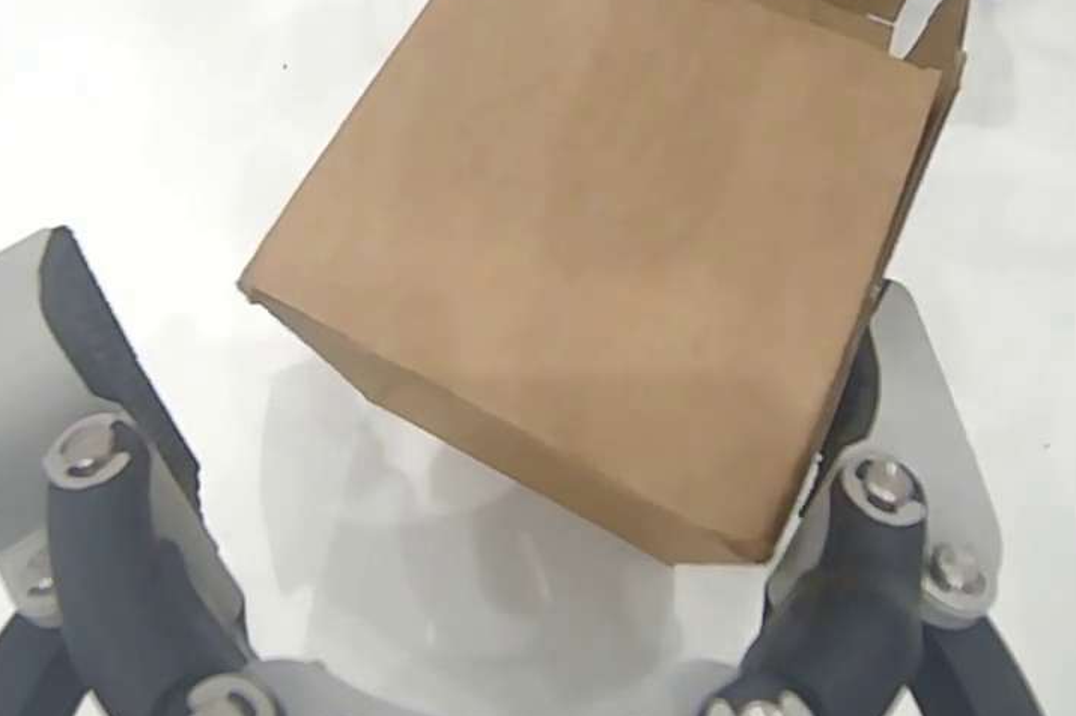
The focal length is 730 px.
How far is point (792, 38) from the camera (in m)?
0.12
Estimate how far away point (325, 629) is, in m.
0.16
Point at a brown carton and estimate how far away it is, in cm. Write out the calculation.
Location: (595, 232)
Endpoints: (375, 81), (875, 290)
Span in pixels = sqrt((875 - 375)^2 + (290 - 81)^2) = 542 px
Real span: about 8.2 cm
Depth = focal length * real span / span in pixels = 730 * 8.2 / 542 = 11.0 cm
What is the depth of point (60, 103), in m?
0.22
